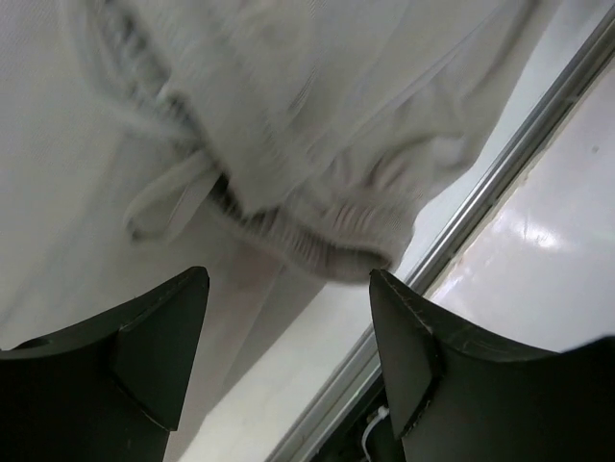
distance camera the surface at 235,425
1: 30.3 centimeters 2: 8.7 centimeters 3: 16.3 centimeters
1: 30.3 centimeters
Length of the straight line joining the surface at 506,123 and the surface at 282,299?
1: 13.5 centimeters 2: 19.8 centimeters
2: 19.8 centimeters
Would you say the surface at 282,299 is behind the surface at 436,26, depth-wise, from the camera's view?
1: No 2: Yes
2: Yes
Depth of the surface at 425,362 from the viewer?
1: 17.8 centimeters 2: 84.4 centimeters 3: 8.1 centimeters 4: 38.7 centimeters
3: 8.1 centimeters
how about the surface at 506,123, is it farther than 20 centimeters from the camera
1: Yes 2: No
1: Yes
